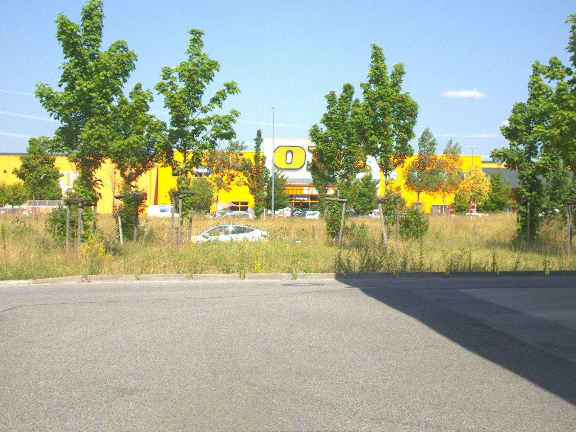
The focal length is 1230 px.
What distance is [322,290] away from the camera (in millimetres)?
22228

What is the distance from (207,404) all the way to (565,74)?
2444 centimetres

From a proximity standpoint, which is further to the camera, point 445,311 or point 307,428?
point 445,311

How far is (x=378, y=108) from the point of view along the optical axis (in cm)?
3219

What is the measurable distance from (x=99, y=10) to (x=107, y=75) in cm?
159

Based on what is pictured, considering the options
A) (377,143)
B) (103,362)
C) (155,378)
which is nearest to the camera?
(155,378)

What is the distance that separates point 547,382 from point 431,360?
1817 mm

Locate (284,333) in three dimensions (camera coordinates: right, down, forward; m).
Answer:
(-0.03, 1.39, 14.76)

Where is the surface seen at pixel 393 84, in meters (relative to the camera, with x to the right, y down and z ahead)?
(2.79, -3.47, 32.63)

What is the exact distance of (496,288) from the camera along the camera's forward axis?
2247 cm

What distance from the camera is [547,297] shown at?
67.6 feet

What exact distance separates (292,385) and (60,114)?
21.6 meters

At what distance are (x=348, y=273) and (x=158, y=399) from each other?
17.2 meters

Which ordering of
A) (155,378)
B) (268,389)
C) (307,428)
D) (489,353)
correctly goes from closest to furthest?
(307,428) < (268,389) < (155,378) < (489,353)

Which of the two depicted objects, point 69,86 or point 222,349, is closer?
point 222,349

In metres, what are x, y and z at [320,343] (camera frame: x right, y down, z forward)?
(0.36, 1.40, 13.71)

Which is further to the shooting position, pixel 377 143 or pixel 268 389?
pixel 377 143

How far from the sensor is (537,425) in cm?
865

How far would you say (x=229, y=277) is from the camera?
1035 inches

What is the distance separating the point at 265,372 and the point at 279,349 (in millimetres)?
1891

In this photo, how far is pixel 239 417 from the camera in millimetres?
8958

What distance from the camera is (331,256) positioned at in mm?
31321

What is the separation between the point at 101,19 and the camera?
30837 mm
